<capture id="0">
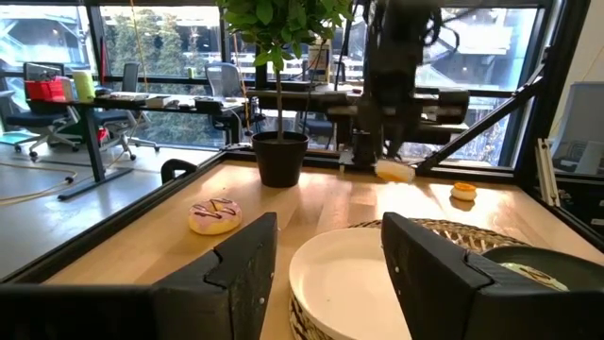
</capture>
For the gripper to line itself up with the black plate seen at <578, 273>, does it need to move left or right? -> Right.
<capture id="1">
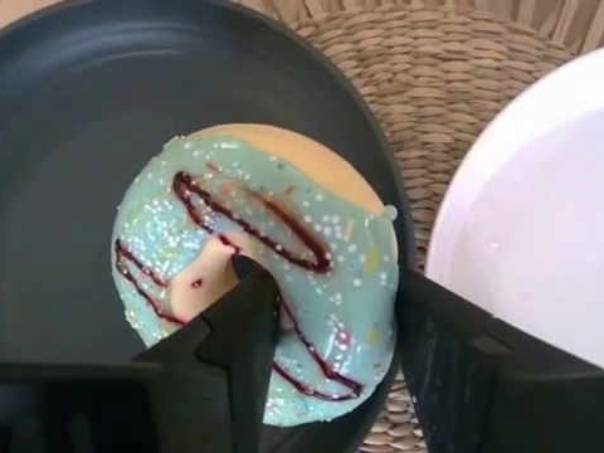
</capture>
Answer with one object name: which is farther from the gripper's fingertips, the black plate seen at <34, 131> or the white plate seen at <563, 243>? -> The black plate.
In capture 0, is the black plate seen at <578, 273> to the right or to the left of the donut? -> Right.
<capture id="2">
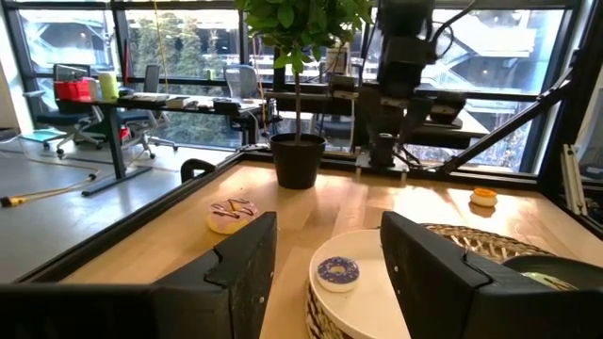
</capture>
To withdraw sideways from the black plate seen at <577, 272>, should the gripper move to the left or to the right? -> Left.
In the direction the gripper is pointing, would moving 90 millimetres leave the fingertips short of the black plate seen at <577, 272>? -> Yes.
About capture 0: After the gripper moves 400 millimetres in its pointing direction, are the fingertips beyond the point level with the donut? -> Yes.
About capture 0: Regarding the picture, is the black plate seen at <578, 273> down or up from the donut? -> Down.
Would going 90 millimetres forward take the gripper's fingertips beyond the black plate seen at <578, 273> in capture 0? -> No.
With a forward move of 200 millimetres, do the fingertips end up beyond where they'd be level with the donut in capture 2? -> Yes.
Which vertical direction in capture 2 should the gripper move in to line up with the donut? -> Down.
